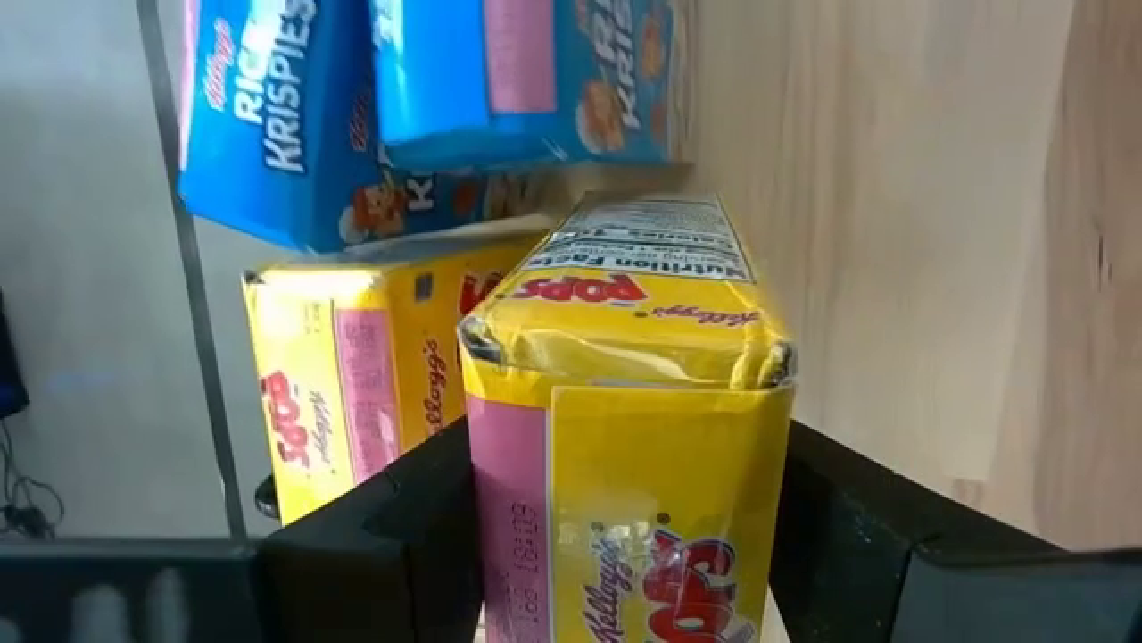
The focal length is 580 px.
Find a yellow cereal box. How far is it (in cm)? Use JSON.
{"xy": [623, 340], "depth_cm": 6.8}
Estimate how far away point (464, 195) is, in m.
0.177
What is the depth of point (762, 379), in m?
0.067
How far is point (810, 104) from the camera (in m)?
0.230
